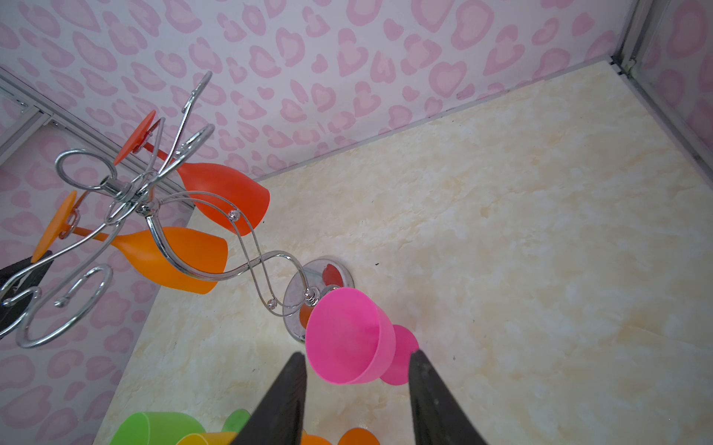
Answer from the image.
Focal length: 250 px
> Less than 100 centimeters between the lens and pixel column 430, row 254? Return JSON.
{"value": true}
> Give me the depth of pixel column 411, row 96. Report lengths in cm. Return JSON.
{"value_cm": 55.4}
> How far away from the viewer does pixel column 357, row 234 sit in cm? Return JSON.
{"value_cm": 49.9}
